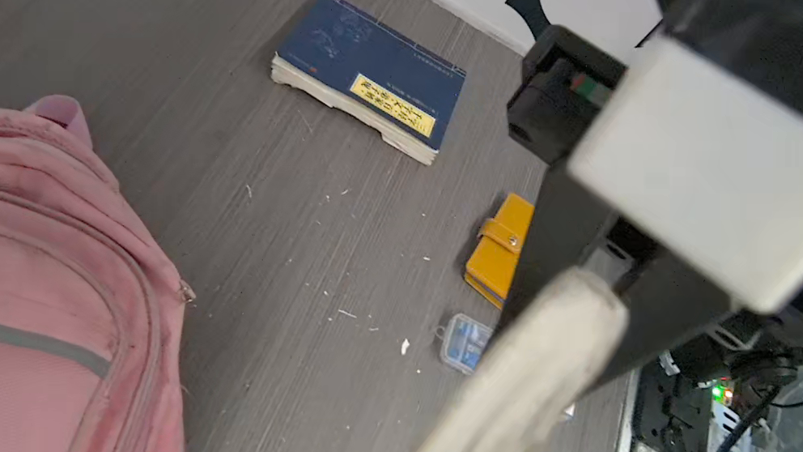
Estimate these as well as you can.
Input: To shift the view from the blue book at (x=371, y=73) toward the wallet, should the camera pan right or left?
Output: right
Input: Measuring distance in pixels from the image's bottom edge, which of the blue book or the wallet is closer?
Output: the wallet
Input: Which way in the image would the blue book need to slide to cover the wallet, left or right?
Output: right
